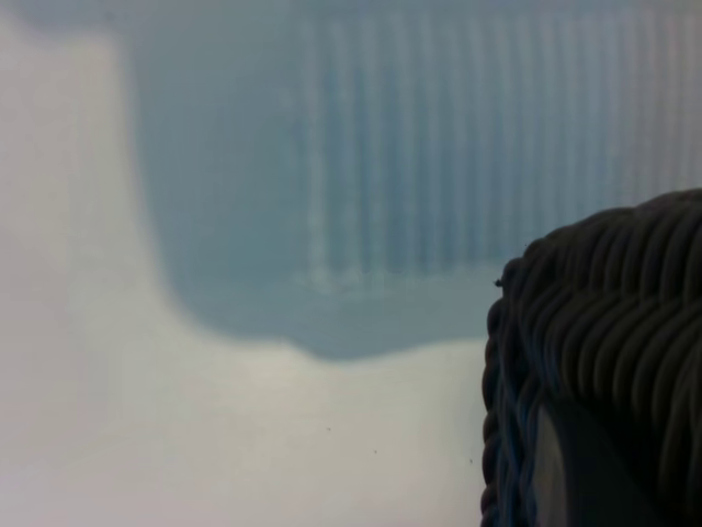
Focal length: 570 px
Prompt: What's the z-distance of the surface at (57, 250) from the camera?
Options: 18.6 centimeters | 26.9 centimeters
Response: 18.6 centimeters

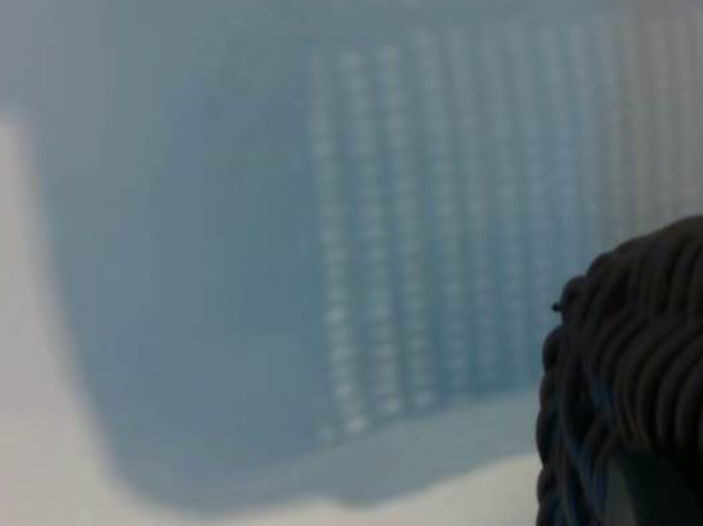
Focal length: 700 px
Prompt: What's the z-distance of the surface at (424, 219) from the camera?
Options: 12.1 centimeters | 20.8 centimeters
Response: 20.8 centimeters

